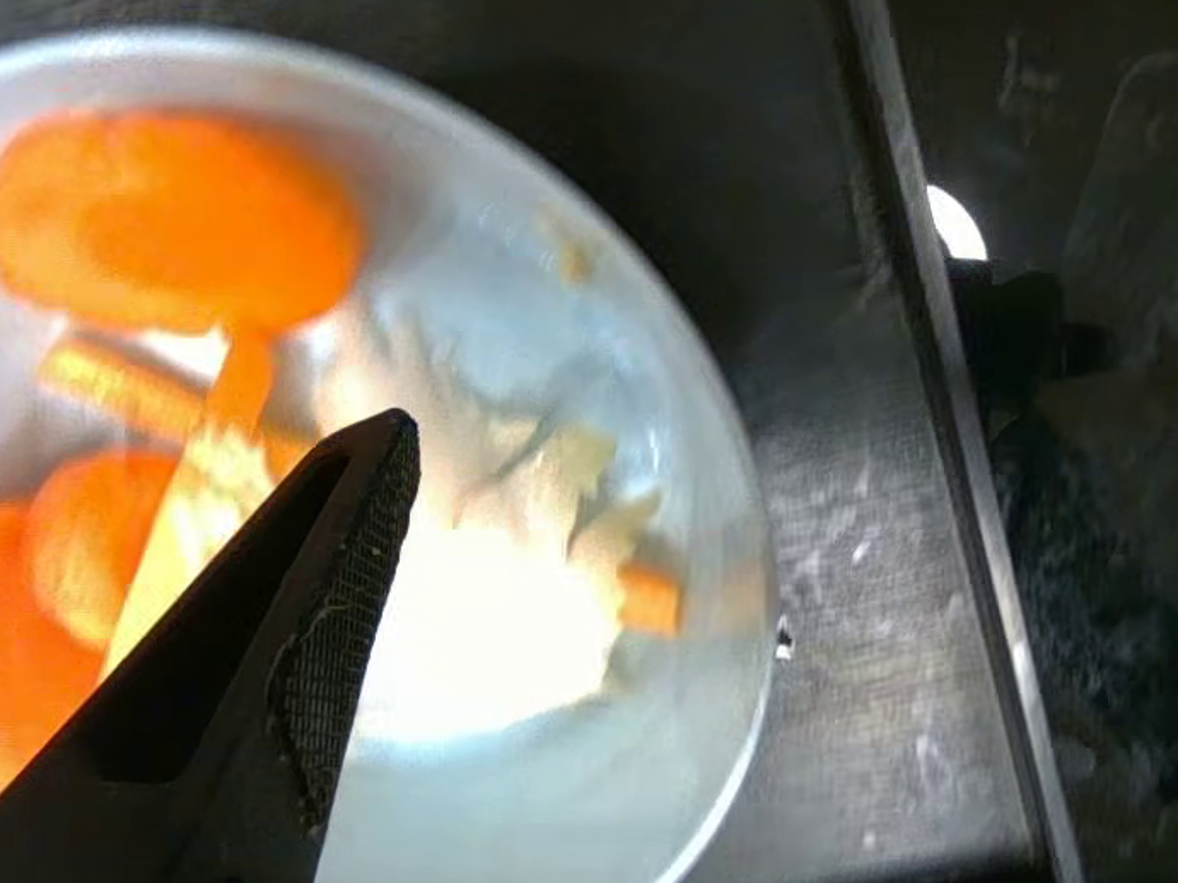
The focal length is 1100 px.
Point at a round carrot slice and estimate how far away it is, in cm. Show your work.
Location: (168, 221)
Endpoints: (169, 113), (169, 328)
Span in the image = 328 - 113 = 215 px
Real span ≈ 2.7 cm
Depth = focal length * real span / span in the image = 1100 * 2.7 / 215 = 13.8 cm
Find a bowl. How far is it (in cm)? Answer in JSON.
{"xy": [524, 827], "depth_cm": 15.2}
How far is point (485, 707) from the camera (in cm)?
16.6
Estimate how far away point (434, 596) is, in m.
0.16
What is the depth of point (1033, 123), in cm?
15.8
